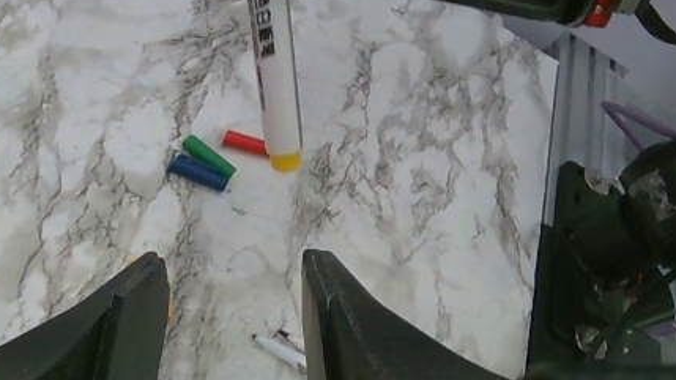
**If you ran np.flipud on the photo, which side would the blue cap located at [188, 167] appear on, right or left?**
Left.

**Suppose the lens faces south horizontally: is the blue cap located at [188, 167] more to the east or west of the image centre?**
East.

